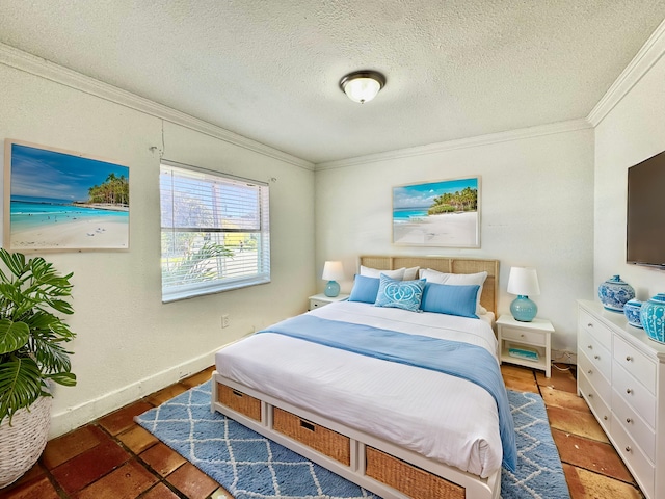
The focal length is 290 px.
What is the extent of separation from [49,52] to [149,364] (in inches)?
90.0

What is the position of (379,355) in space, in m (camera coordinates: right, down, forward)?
(0.31, 0.69, 1.86)

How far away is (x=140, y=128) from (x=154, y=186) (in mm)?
471

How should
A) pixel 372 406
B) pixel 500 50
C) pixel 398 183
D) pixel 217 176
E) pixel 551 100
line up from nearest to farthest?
pixel 372 406, pixel 500 50, pixel 551 100, pixel 217 176, pixel 398 183

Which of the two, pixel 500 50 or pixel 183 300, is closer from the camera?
pixel 500 50

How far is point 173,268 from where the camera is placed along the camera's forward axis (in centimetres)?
266

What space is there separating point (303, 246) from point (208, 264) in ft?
4.93

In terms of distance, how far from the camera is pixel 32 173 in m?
1.81

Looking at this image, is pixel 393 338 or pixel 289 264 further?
pixel 289 264

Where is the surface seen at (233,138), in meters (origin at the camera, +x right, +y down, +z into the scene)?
(-1.07, -1.20, 3.09)

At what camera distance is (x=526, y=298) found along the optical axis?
2906mm

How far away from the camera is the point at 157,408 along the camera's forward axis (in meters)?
2.22

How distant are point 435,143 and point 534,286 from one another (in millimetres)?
1882

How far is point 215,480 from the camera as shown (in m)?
1.56

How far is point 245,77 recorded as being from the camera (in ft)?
6.63

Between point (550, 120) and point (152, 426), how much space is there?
13.9ft

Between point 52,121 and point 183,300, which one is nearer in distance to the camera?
point 52,121

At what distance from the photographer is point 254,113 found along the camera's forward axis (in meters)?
2.61

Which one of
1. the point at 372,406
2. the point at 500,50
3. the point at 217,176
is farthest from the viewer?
the point at 217,176

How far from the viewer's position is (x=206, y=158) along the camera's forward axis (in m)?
2.87

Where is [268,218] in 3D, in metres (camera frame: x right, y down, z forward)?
(-0.80, -0.39, 3.60)

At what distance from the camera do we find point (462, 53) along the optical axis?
1.77 metres

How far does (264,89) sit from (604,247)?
317 centimetres
